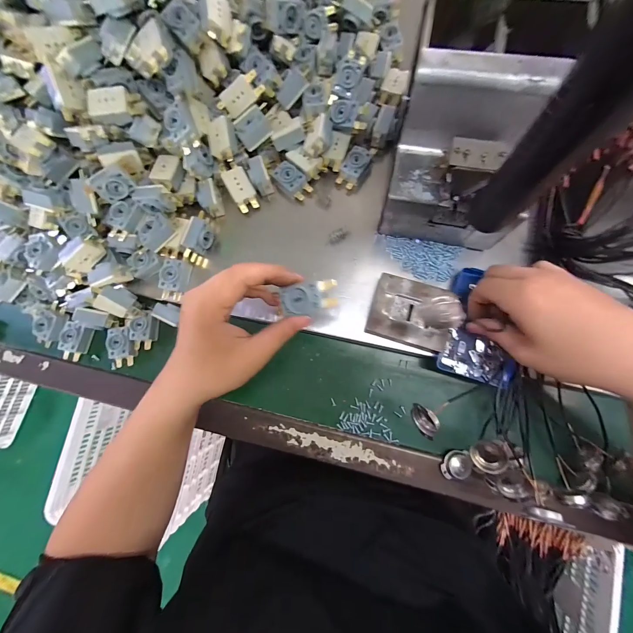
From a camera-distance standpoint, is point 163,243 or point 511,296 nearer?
point 511,296

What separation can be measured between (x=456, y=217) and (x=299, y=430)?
278 millimetres

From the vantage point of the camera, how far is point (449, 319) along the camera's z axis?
20.5 centimetres

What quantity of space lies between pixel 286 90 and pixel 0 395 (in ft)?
5.090

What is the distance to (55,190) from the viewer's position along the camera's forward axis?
0.324 metres

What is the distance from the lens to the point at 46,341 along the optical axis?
0.370 m

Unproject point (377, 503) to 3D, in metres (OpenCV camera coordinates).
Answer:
(0.066, 0.205, 0.311)

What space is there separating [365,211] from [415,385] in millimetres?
218

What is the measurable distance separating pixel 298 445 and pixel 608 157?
0.459m

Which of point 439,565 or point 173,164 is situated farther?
point 173,164

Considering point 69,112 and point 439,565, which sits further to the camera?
point 69,112

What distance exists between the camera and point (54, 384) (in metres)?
0.378

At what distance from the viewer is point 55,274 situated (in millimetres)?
350

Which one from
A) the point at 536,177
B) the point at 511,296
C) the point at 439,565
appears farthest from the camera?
the point at 439,565

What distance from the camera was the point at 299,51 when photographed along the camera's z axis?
33.8 centimetres

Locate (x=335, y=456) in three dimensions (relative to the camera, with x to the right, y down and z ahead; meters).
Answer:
(0.021, 0.157, 0.320)

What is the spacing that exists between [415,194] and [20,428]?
1829mm

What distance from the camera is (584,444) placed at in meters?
0.274

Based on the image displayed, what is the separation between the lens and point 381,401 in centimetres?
32.8

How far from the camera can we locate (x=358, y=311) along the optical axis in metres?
0.330

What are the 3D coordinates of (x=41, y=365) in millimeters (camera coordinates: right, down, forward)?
(-362, 64, 374)

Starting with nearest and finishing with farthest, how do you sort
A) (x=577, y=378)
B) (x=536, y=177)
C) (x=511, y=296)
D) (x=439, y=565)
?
(x=536, y=177)
(x=577, y=378)
(x=511, y=296)
(x=439, y=565)

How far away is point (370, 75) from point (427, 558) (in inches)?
21.11
